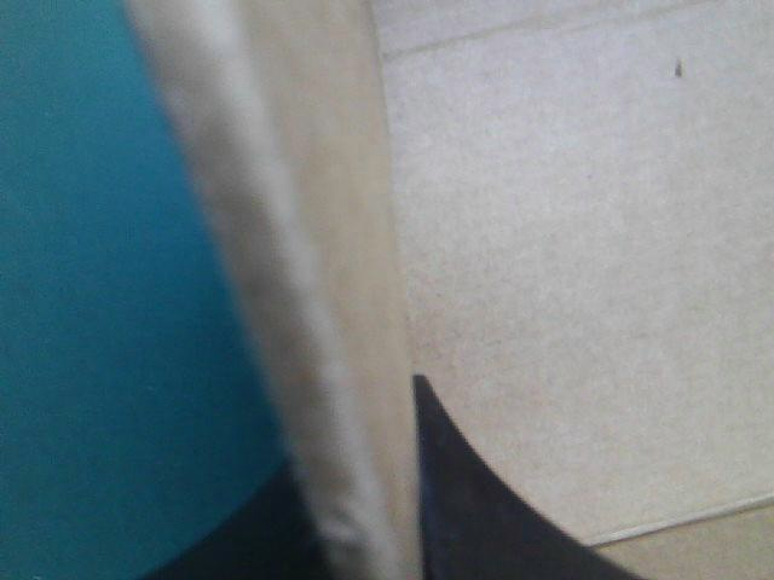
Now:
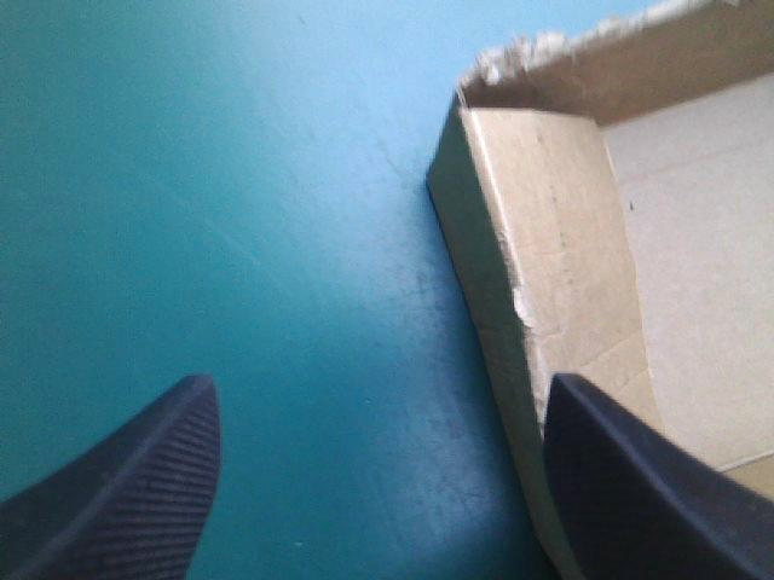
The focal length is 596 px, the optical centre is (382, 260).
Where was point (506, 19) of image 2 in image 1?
out of view
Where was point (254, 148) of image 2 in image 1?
out of view
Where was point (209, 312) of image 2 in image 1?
out of view
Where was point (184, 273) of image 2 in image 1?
out of view
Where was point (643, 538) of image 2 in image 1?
on the gripper
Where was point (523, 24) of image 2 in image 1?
out of view
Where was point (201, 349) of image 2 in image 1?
out of view
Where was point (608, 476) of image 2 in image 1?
on the gripper
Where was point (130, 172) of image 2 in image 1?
out of view
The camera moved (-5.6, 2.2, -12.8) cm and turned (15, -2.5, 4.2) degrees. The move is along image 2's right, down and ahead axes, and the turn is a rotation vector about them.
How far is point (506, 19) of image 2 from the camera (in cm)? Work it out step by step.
Same point in image 1: out of view, so can't triangulate
Depth ≈ 30.3 cm
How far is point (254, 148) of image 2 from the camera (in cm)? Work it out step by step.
Same point in image 1: out of view, so can't triangulate
Depth ≈ 30.2 cm
